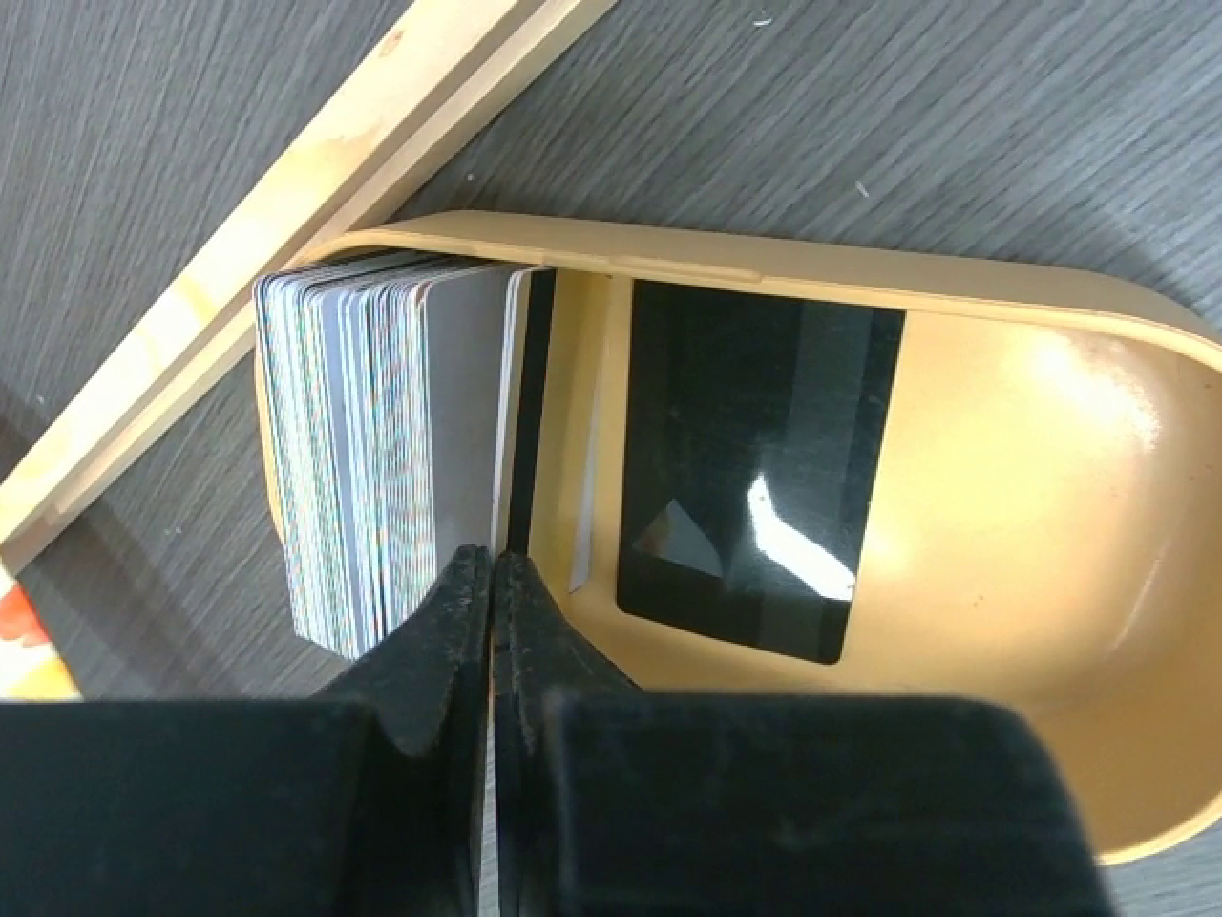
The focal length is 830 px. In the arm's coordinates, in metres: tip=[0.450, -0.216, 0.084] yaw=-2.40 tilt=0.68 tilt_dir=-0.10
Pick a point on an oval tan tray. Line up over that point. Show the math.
Oval tan tray: at (1083, 574)
Going straight down, the gripper lands at: (594, 468)
Gap right in the picture ≈ 0.099 m
Gap up in the picture ≈ -0.005 m
Picture right, in the arm's axes = (cos(yaw), sin(yaw)) = (cos(-2.40), sin(-2.40)) = (-0.737, -0.675)
Picture up, in the arm's axes = (-sin(yaw), cos(yaw)) = (0.675, -0.737)
Move = gap right × picture right + gap up × picture up = 0.099 × (-0.737, -0.675) + (-0.005) × (0.675, -0.737) = (-0.076, -0.063) m
New position = tip + move = (0.450, -0.216) + (-0.076, -0.063) = (0.374, -0.279) m
Length of the move = √((-0.076)² + (-0.063)²) = 0.099 m
Lined up already (within 0.02 m)? 0.099 ≥ 0.02, so no
